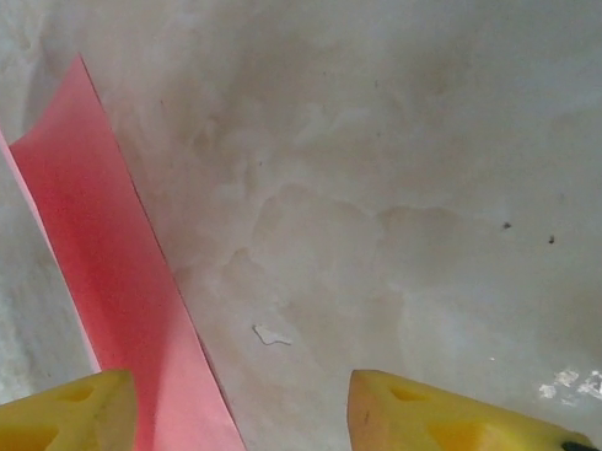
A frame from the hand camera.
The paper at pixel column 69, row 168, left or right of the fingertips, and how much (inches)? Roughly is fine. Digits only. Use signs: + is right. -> -3
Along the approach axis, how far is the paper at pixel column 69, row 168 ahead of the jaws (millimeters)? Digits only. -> 158
